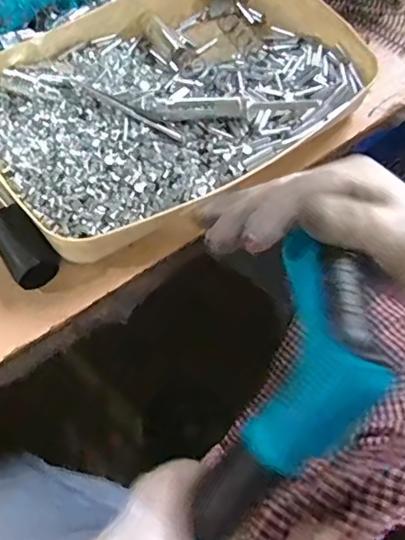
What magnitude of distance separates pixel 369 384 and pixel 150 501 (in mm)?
136

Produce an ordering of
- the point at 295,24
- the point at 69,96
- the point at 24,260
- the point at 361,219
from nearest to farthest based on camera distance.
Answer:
the point at 361,219 < the point at 24,260 < the point at 69,96 < the point at 295,24

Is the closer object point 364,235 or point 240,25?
point 364,235

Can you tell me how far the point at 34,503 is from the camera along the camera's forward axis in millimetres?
487

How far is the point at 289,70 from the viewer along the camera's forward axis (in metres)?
0.48

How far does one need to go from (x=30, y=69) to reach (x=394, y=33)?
36.6 cm

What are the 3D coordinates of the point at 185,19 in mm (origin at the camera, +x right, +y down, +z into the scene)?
(-18, -263, 539)

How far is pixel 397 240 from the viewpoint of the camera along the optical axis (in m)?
0.28

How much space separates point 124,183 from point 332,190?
0.588 feet

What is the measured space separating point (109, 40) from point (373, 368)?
415 millimetres

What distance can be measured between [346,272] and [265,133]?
20.0 cm

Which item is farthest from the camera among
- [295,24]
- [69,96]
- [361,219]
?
[295,24]

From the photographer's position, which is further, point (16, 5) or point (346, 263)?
point (16, 5)

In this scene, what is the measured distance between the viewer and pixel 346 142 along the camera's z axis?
0.48 m

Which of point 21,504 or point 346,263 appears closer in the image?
point 346,263

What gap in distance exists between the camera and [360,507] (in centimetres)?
32.0

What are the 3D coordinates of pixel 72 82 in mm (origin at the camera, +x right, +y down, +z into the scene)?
(-120, -173, 473)

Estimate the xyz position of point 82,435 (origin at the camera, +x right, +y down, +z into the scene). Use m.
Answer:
(-0.201, 0.277, 0.898)

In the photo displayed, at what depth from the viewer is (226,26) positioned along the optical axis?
52.2 centimetres

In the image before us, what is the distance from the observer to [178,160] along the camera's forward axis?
41.4 centimetres

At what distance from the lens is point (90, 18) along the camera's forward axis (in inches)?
19.12

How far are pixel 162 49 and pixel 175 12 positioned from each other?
0.220 ft

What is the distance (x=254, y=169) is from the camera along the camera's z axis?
1.358ft
